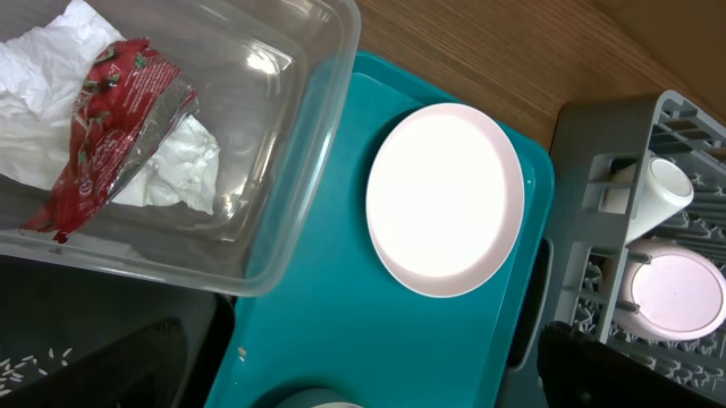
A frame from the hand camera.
Tool tip moves 6.4 centimeters along its heading. Still short of the white napkin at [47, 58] afterwards?
a) No b) Yes
b) Yes
Could you work out the full three-part move from my fingertips to the red snack wrapper?
a) left: 13.3 centimeters / down: 3.3 centimeters / forward: 14.6 centimeters b) right: 13.3 centimeters / up: 3.3 centimeters / forward: 14.6 centimeters c) right: 13.3 centimeters / down: 3.3 centimeters / forward: 14.6 centimeters d) left: 13.3 centimeters / up: 3.3 centimeters / forward: 14.6 centimeters
d) left: 13.3 centimeters / up: 3.3 centimeters / forward: 14.6 centimeters
Is the gap between the fingertips and the teal tray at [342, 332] smaller than 20 centimeters?
a) No b) Yes
a) No
